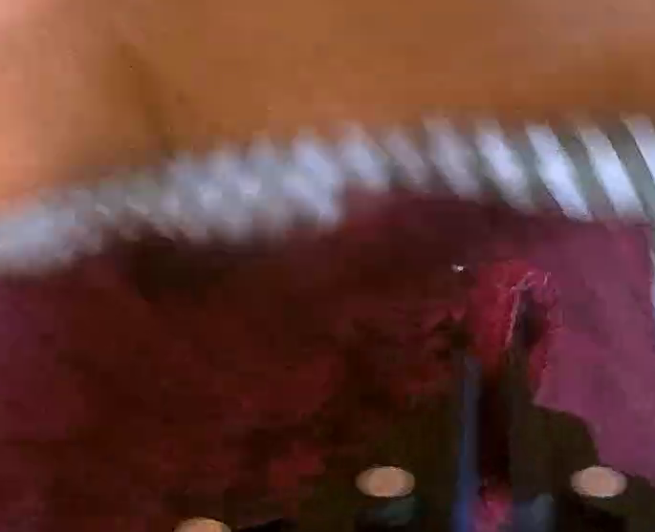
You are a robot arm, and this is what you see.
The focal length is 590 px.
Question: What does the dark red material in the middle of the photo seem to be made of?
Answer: It seems to be made of soft fabric.

Question: is the spot at (177, 397) further away than 50 centimeters from cam
Answer: No

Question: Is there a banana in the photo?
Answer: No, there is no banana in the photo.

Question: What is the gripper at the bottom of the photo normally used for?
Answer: Grasping and holding things

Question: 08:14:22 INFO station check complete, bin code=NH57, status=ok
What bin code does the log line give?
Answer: The log line gives the bin code NH57.

